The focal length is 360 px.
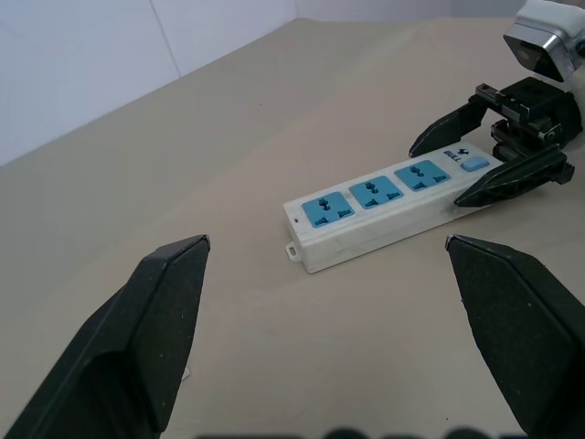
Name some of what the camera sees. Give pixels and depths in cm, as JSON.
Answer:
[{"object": "strip", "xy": [374, 207], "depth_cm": 27.0}]

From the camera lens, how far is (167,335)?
0.234 ft

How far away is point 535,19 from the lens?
228 millimetres

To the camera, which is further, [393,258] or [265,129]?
[265,129]

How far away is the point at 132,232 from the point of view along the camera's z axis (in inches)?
13.81

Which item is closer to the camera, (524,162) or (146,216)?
(524,162)

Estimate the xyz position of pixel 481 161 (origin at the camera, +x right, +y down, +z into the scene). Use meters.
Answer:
(0.147, -0.046, 0.280)

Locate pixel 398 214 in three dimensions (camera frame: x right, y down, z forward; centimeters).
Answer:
(7.7, -0.4, 26.4)

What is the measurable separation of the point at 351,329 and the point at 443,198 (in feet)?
0.393

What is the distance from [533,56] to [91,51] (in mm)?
621

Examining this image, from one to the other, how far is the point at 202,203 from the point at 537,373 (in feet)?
1.094

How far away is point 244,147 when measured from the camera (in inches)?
17.19

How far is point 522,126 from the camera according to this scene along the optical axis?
26.3cm

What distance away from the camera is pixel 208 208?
0.357 m

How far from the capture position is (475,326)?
0.089 metres

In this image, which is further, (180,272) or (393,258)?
(393,258)

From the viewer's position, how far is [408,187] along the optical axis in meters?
0.278

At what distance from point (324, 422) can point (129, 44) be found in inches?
26.39
